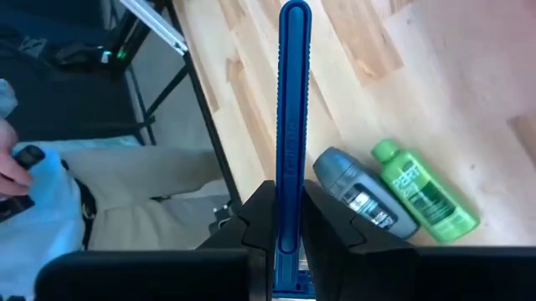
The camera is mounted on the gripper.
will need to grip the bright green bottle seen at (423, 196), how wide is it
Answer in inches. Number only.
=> 1.4
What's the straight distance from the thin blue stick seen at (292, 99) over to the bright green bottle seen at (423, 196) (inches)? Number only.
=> 7.8
